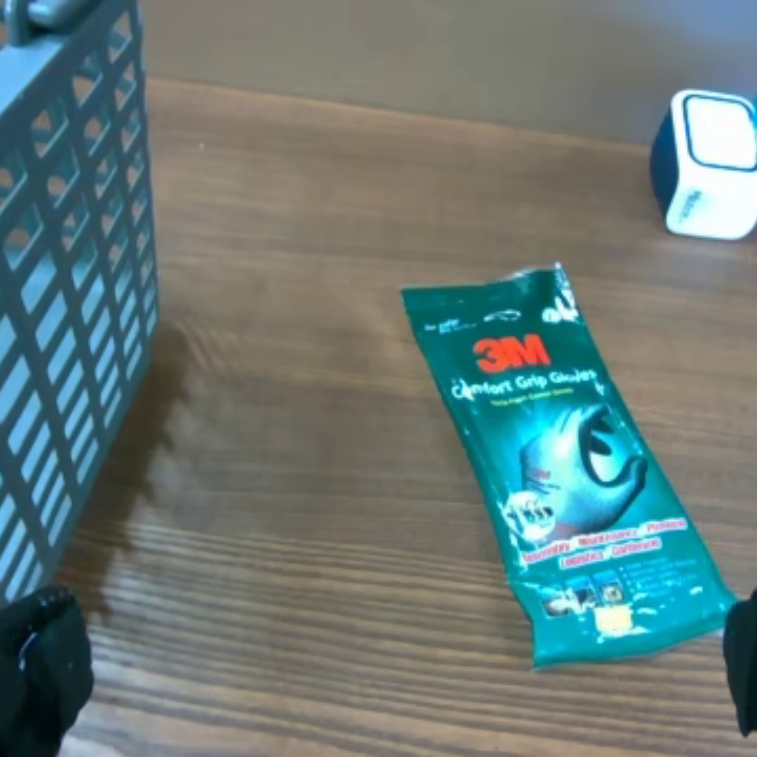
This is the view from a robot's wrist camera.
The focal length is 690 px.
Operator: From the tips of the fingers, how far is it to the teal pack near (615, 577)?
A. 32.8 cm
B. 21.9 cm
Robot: A
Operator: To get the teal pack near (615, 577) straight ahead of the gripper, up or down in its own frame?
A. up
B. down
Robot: B
